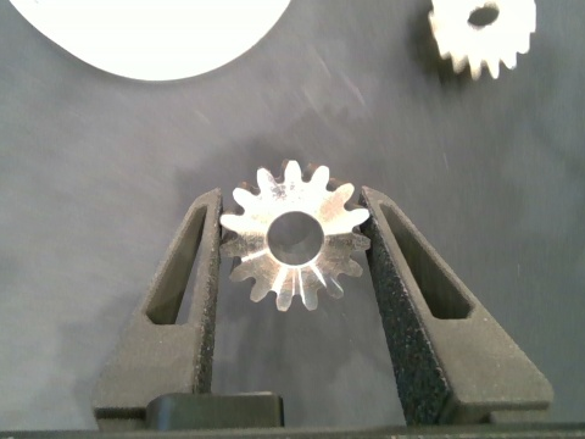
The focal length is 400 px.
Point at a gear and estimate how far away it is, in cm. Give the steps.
Location: (301, 196)
Opposite edges: (292, 161), (298, 294)
Apparent size = sqrt((298 - 292)^2 + (294 - 161)^2) = 133 px
Actual size ≈ 3.7 cm
Distance from the camera = focal length * actual size / apparent size = 400 * 3.7 / 133 = 11.1 cm
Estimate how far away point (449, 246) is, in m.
0.187
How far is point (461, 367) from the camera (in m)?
0.067
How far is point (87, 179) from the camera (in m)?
0.187
